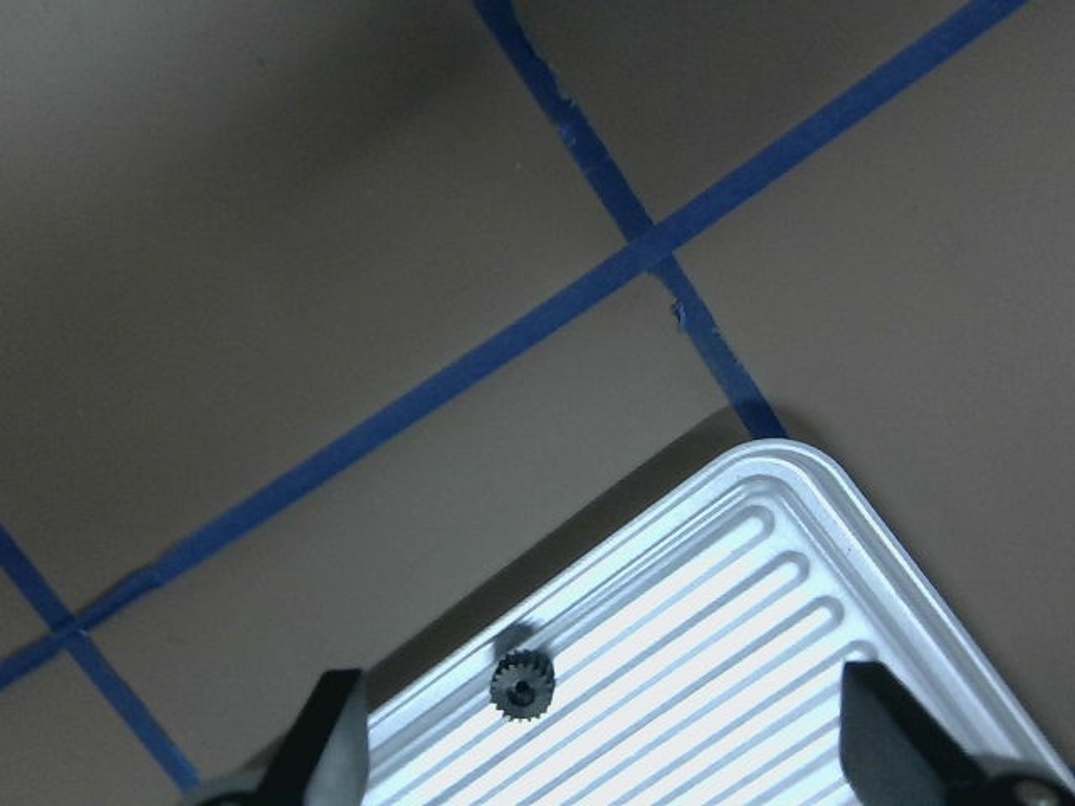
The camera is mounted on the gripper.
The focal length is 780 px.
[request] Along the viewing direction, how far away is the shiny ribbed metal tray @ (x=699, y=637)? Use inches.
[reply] 10.4 in.
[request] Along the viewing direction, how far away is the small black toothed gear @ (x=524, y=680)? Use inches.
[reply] 10.3 in.
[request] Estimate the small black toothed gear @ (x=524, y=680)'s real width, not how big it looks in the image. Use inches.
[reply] 0.8 in.
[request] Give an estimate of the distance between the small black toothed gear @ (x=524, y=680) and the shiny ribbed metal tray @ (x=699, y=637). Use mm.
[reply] 61 mm.
